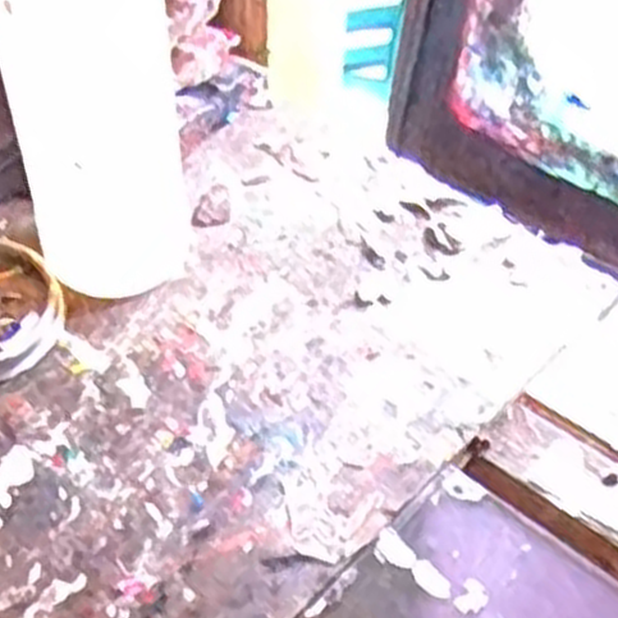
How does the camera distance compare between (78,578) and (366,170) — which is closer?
(78,578)

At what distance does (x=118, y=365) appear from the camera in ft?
1.695

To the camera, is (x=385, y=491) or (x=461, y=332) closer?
(x=385, y=491)

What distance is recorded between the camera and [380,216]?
1.933 ft

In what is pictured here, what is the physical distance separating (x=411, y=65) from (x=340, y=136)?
8.04 inches

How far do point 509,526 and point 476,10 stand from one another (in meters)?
0.226

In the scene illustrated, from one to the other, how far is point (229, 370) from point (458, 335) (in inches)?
4.78

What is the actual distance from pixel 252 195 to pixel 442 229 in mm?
115

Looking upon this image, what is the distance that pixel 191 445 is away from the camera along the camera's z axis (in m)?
0.486

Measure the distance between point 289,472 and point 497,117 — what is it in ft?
0.617

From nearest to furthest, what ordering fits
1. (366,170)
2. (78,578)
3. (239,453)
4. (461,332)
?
(78,578) → (239,453) → (461,332) → (366,170)

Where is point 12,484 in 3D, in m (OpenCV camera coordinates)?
(-0.142, 0.084, 0.466)

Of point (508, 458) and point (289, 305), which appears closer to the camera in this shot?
point (508, 458)

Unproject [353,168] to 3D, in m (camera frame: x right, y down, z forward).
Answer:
(0.027, -0.087, 0.624)

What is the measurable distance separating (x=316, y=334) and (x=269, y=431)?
66mm

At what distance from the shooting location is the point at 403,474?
1.567 feet

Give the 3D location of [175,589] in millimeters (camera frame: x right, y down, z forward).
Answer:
(-59, 124, 435)

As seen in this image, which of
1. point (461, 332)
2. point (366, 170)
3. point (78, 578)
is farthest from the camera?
point (366, 170)

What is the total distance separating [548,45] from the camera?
1.357 ft

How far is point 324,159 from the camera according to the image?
0.631 meters

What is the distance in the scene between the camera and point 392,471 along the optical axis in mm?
478

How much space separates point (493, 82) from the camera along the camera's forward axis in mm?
437

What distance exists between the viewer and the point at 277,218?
59.2cm
